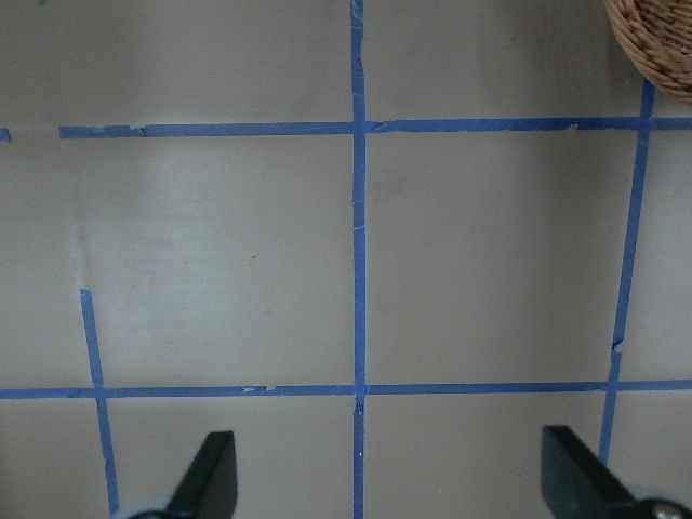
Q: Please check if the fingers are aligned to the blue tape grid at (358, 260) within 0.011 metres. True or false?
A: false
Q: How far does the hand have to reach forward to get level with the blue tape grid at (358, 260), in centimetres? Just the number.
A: 28.5
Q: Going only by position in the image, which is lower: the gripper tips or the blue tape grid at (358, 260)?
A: the gripper tips
